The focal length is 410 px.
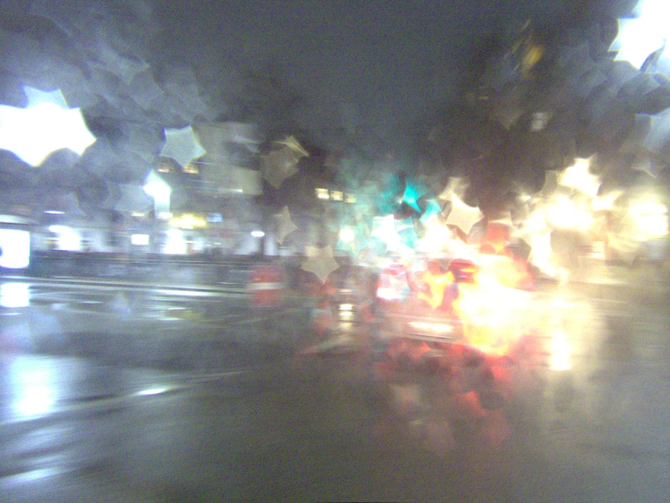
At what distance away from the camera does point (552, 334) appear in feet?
24.4

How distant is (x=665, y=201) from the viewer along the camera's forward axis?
68.8 ft

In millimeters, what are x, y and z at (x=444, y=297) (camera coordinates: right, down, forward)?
(1241, 498, 4600)

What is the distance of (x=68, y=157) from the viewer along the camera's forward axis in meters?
52.4

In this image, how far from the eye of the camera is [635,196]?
2153 cm

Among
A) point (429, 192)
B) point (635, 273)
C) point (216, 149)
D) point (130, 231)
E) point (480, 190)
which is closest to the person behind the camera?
point (216, 149)

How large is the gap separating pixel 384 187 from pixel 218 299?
8091mm

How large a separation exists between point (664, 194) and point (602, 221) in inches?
126

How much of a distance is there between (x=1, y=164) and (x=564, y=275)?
58.8 meters

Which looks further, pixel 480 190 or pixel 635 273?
pixel 480 190

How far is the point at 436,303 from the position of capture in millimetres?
4639

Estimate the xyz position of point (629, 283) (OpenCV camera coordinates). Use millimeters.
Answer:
(14998, 1589, 20079)

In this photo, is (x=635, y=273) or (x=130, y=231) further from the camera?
(x=130, y=231)

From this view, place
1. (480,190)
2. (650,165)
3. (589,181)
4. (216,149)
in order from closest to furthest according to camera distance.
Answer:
1. (216,149)
2. (650,165)
3. (589,181)
4. (480,190)

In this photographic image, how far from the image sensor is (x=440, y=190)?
33.6 m

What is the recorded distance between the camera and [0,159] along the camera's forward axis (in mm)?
49543

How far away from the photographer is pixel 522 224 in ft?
97.2

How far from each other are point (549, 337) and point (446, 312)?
3.81 metres

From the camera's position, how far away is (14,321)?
786 cm

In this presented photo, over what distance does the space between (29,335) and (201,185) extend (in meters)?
3.61

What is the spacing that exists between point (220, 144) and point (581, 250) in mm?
23792

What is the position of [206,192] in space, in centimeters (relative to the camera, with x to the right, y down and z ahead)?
(-196, -87, 646)

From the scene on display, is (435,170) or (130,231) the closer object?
(435,170)
